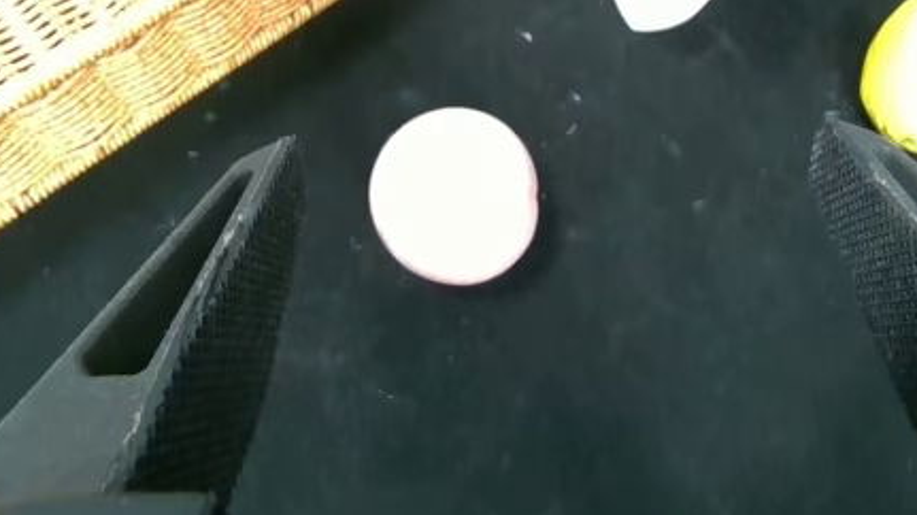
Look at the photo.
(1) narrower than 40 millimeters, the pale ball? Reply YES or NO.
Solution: NO
